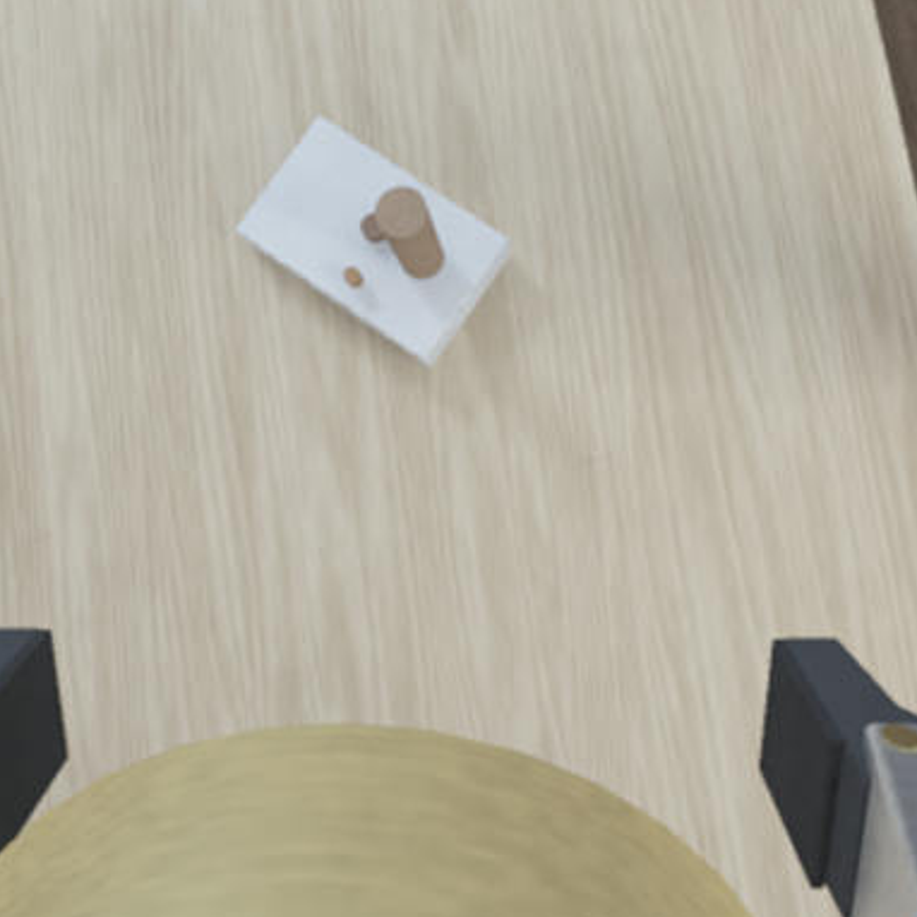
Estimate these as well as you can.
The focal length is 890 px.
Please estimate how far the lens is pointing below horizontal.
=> 84 deg
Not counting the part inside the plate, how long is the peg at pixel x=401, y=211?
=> 6.6 centimetres
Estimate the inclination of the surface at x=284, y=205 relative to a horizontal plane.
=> 0 deg
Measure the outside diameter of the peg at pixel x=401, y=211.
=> 2.1 centimetres
